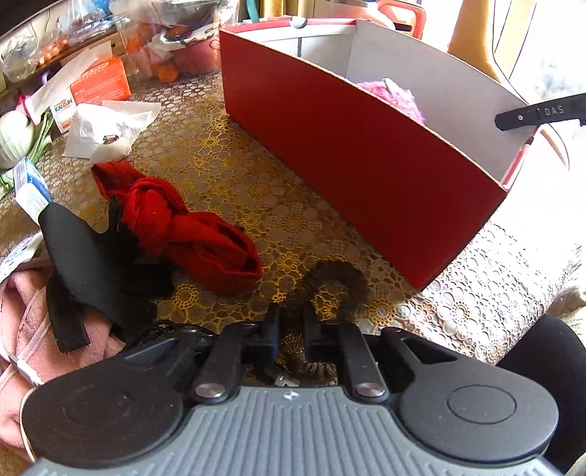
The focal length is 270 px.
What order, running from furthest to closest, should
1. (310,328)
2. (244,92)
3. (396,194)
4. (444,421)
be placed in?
1. (244,92)
2. (396,194)
3. (310,328)
4. (444,421)

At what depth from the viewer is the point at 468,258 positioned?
0.658ft

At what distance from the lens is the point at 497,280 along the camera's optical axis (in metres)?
0.190

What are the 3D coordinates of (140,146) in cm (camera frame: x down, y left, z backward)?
(-11.1, 17.0, -26.5)

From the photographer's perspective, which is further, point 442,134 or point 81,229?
point 442,134

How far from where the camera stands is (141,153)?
25.8 centimetres

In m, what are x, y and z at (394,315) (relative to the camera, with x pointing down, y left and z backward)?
(0.049, -0.071, -0.174)

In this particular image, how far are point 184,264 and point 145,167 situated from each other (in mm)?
147

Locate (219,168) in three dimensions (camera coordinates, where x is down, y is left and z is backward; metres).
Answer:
(-0.070, 0.065, -0.243)

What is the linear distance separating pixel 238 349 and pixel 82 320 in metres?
0.125

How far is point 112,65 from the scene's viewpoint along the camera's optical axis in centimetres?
27.4

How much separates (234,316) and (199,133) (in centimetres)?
20.9

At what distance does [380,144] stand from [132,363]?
0.495 ft

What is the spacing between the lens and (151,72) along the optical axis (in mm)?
341

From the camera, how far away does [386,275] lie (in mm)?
190

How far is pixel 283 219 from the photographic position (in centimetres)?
21.4

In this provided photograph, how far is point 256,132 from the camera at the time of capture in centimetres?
25.7

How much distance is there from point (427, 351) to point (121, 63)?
1.537 ft

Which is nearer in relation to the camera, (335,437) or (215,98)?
(335,437)

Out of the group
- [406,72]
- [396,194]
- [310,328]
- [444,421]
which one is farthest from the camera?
[406,72]

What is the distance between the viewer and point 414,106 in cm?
18.9

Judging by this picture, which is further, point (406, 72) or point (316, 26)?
point (406, 72)

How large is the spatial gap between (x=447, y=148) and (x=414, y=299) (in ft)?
0.373
